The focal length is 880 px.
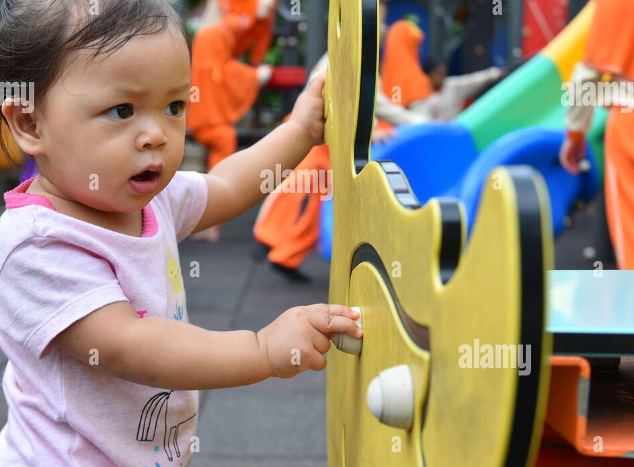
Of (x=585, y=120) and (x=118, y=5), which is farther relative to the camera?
(x=585, y=120)

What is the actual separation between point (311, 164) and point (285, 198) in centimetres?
31

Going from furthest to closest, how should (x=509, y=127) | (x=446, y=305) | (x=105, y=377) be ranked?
(x=509, y=127) > (x=105, y=377) > (x=446, y=305)

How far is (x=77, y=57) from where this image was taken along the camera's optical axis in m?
1.09

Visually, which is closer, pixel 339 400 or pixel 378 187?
pixel 378 187

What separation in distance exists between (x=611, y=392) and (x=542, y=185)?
60cm

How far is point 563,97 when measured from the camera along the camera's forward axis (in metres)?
4.34

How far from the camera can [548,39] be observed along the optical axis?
24.8 ft

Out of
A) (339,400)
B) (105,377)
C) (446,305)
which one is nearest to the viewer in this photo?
(446,305)

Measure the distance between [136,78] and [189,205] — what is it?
417 mm

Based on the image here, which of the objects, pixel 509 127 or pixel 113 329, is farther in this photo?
pixel 509 127

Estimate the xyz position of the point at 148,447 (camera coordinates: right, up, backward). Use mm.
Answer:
(-240, -304, -1250)

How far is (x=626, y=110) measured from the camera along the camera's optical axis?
3.02 meters

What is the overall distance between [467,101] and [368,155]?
649 cm

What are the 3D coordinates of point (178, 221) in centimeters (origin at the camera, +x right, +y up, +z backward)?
(-23, 2, -145)

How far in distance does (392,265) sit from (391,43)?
7.20 metres

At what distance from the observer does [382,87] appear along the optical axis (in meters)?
6.58

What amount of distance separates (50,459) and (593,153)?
3.62 meters

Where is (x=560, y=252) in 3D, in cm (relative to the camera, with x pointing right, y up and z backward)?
(161, -13, -586)

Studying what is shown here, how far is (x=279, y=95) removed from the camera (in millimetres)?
13492

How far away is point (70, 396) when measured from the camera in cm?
117

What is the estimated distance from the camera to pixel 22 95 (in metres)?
1.14

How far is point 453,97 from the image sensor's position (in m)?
7.73
